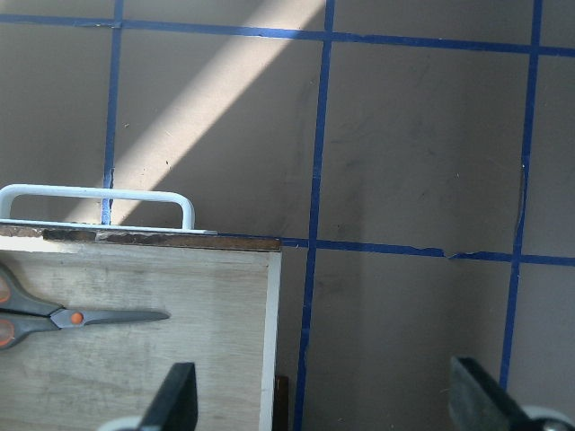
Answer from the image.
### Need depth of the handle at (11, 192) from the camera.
about 0.361 meters

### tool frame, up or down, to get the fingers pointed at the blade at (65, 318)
down

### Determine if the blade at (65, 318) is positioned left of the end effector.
yes

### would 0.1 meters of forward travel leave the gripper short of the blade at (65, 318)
yes

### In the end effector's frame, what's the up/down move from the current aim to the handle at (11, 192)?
0.060 meters up

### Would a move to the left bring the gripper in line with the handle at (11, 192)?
yes

